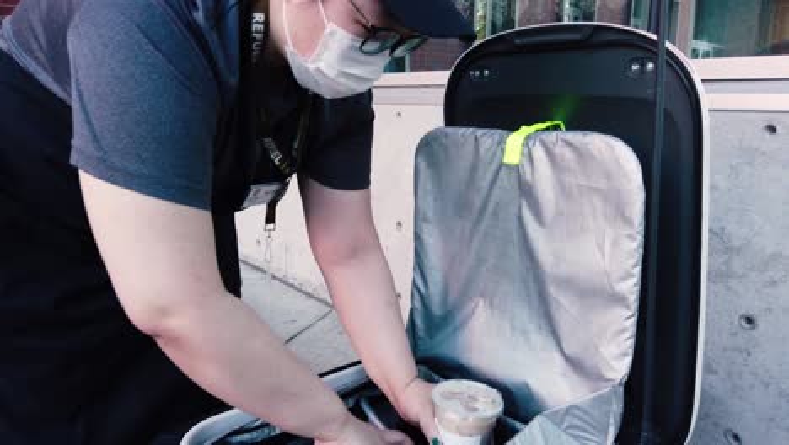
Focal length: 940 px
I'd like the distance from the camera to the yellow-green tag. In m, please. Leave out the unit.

1.32

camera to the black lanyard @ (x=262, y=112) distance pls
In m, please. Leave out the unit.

1.25

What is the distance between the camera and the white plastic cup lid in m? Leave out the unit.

1.29

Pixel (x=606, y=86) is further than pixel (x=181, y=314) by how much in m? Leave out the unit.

0.23

